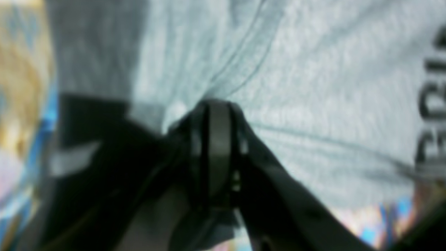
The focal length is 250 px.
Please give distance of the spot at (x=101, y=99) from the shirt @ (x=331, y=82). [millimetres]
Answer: 129 millimeters
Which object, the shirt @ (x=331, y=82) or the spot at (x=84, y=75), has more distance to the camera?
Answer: the shirt @ (x=331, y=82)
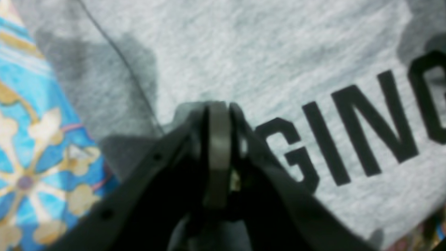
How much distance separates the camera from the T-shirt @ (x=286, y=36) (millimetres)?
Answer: 144 millimeters
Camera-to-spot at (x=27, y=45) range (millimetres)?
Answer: 103 millimeters
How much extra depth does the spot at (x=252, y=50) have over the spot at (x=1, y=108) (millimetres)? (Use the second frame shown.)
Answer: 39 millimeters
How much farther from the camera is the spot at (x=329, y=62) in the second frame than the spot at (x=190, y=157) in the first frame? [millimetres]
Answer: 60 millimeters
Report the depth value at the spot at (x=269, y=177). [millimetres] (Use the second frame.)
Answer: 75 millimeters
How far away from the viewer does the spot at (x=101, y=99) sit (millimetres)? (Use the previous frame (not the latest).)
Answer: 103 millimeters
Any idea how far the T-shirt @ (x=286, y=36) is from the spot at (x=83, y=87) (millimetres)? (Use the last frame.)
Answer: 109 millimeters
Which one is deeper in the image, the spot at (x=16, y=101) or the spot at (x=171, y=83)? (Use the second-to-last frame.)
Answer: the spot at (x=171, y=83)
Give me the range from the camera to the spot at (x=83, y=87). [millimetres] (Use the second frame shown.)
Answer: 109 millimeters
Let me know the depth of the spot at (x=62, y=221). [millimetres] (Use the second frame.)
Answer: 106 millimeters
